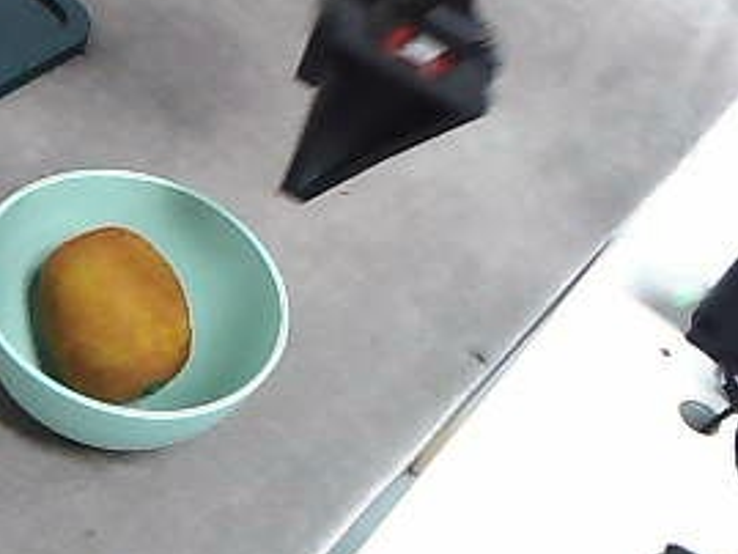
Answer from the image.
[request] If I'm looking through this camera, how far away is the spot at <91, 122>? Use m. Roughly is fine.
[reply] 0.59 meters
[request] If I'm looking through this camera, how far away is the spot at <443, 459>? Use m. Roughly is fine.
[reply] 0.53 meters
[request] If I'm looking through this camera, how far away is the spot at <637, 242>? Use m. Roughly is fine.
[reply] 0.67 meters
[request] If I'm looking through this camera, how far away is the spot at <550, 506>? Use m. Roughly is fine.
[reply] 0.53 meters
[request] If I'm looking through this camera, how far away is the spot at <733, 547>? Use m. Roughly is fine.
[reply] 0.55 meters
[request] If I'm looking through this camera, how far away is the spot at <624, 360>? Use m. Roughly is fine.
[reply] 0.61 meters
